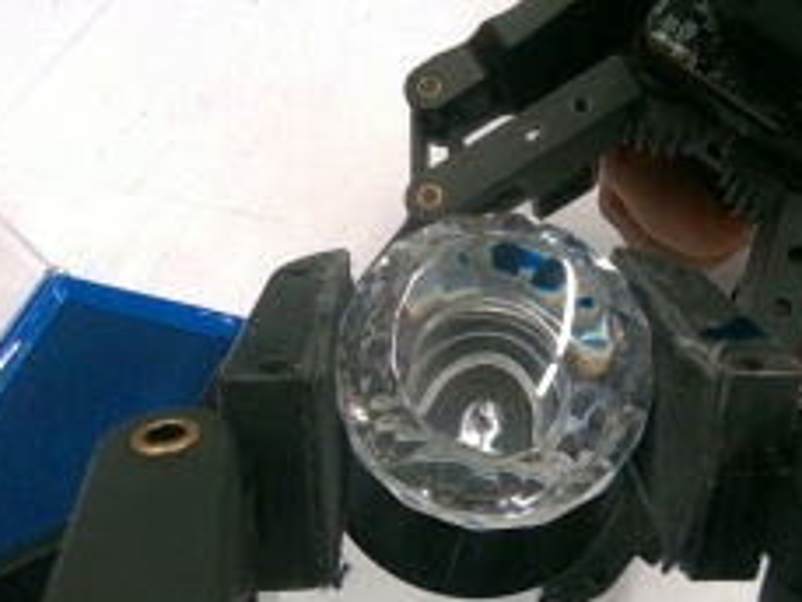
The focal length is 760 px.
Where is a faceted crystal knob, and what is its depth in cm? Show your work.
Position in the image: (495, 355)
Edges: (493, 218), (493, 526)
Span in pixels = 526 - 218 = 308 px
Physical span: about 4.0 cm
Distance = focal length * physical span / span in pixels = 760 * 4.0 / 308 = 9.9 cm
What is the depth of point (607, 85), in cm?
14.3
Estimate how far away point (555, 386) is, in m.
0.10
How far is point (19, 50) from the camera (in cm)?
34.0
